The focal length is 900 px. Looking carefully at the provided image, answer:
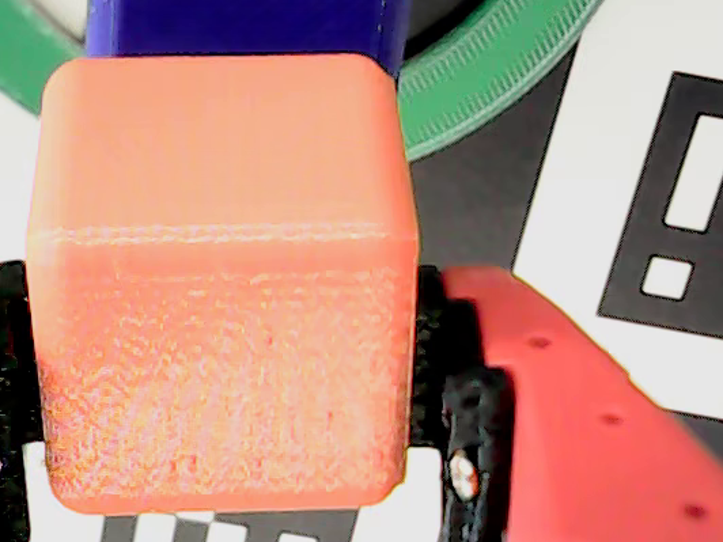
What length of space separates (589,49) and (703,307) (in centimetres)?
3.9

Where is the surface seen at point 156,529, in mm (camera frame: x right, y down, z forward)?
(-32, 40, 136)

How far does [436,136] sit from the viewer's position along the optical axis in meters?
0.108

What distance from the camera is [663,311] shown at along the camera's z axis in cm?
11.8

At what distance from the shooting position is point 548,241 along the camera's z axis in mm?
114

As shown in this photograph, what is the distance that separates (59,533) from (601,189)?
9.6cm

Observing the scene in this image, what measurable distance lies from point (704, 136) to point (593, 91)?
0.016 metres

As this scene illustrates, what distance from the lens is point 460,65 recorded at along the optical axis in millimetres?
104

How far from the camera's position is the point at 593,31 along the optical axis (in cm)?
10.3

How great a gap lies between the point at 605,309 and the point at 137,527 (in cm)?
7.8

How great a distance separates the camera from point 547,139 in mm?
109

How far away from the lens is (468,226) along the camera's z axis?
113 mm

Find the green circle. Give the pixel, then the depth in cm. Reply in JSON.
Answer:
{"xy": [506, 64], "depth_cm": 10.3}

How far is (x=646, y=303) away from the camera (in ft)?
0.386

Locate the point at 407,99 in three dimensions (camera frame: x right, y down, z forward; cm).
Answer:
(0.5, -2.0, 10.6)

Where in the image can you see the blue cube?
[249, 7]
